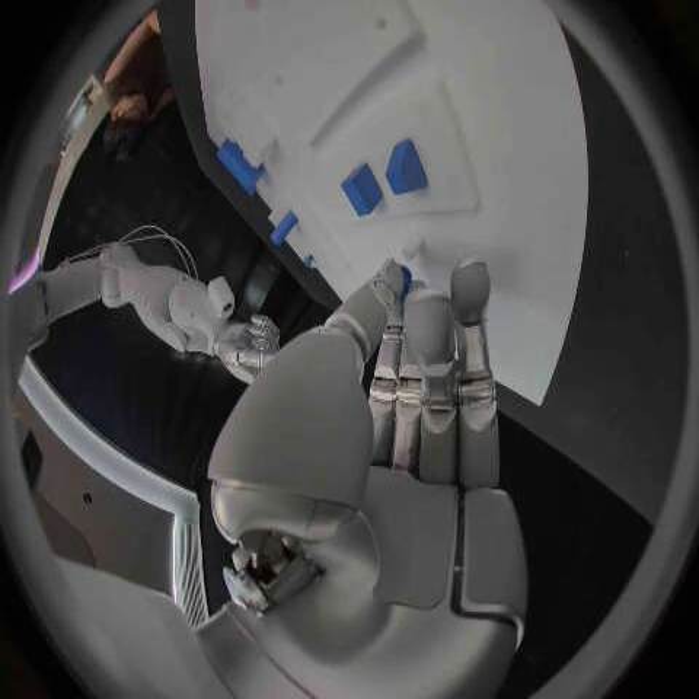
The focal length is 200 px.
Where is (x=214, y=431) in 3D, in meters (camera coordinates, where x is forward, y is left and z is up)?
(1.224, 1.028, -0.500)

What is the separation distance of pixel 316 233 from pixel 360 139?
0.15 m

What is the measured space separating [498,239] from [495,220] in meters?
0.01

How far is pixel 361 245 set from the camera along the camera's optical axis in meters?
0.20

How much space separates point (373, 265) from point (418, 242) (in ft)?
0.29

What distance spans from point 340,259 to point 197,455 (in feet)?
5.81

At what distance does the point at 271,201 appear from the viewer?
0.873 feet

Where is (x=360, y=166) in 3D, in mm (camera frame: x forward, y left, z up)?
(103, -5, 89)

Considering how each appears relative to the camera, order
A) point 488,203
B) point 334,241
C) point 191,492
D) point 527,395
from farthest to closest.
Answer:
1. point 191,492
2. point 334,241
3. point 527,395
4. point 488,203

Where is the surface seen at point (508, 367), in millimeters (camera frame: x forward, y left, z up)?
(155, -151, -15)

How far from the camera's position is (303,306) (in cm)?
103.3

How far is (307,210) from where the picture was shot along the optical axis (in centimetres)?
20.5

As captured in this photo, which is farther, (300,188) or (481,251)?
(300,188)

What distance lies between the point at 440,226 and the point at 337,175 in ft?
0.28

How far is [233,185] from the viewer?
0.41 m

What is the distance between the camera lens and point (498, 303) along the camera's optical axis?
0.12 m

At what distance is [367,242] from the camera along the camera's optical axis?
0.601ft

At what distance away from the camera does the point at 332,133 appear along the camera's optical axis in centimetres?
10.3

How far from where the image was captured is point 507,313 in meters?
0.12

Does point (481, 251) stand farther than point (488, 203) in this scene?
Yes

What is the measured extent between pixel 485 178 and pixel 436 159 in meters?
0.03

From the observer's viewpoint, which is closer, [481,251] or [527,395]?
[481,251]

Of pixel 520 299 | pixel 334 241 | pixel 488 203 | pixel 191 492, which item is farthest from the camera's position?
pixel 191 492
